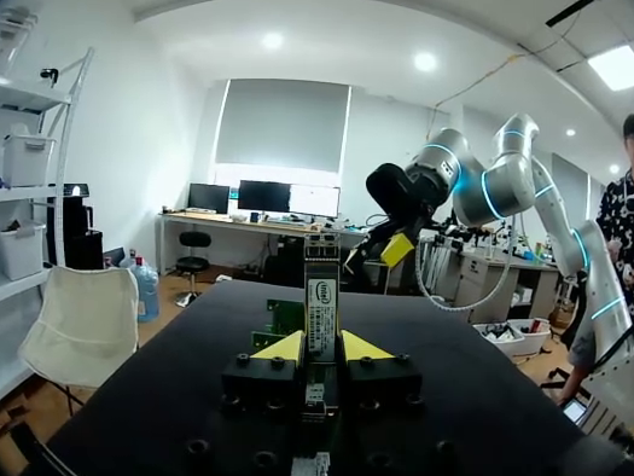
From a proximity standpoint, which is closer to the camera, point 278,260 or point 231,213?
point 278,260

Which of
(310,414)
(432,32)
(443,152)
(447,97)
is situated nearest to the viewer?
(310,414)

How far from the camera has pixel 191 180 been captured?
9.942 ft

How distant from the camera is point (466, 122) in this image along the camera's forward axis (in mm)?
2558

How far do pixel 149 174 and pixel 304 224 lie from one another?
70.77 inches

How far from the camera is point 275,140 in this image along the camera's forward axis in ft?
9.646

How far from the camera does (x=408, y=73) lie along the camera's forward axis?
223.4 cm

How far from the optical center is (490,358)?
0.384m

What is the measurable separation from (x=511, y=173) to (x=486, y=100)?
3.010 meters

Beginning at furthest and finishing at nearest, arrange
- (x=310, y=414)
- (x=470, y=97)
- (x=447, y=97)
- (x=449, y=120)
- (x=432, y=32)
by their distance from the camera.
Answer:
1. (x=449, y=120)
2. (x=447, y=97)
3. (x=470, y=97)
4. (x=432, y=32)
5. (x=310, y=414)

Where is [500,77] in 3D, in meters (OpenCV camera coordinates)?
(1.886, -1.656, 1.710)

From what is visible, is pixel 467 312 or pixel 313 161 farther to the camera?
pixel 313 161

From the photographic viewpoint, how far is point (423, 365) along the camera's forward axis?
383mm

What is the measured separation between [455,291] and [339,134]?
2176mm

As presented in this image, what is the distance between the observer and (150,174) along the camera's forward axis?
85.92 inches

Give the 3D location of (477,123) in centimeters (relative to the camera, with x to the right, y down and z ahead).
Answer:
(205.5, -146.8, 254.8)

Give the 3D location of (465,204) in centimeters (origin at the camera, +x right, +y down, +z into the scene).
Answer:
(29.0, -6.5, 43.4)

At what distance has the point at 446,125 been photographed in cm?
283.0

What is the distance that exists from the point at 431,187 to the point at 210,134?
3289 millimetres

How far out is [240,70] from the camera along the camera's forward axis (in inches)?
101.46

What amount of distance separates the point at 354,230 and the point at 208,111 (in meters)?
2.490

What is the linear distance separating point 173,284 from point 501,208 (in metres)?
2.822

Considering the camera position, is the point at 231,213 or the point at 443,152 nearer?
the point at 443,152
